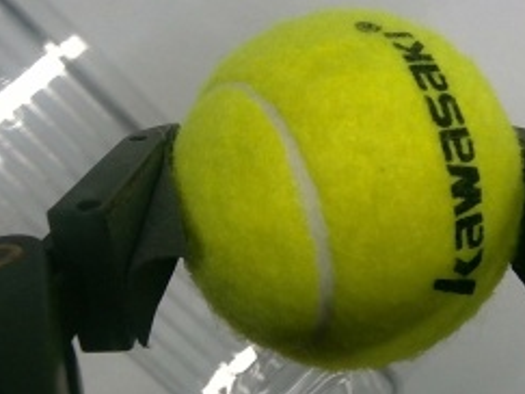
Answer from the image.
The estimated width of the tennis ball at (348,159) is two inches.
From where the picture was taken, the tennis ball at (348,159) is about two inches away.
